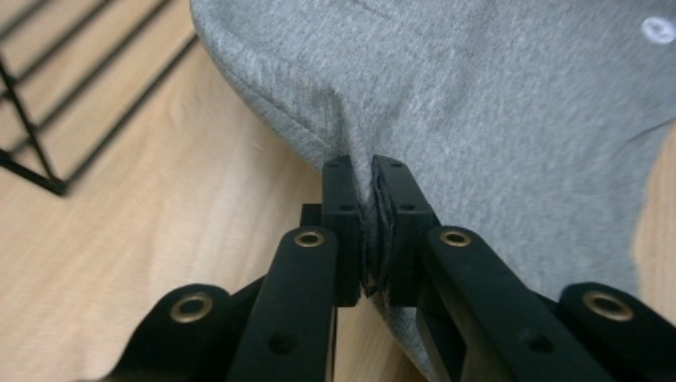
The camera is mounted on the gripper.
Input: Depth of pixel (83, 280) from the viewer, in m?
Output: About 0.136 m.
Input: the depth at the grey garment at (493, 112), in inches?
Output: Somewhere near 6.4 in.
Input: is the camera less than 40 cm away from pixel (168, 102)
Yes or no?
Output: Yes.
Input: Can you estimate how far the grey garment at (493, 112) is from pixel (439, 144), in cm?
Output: About 3.7 cm, straight-line.
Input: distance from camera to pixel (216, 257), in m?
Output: Approximately 0.141 m.
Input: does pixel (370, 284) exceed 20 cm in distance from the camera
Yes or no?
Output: No.
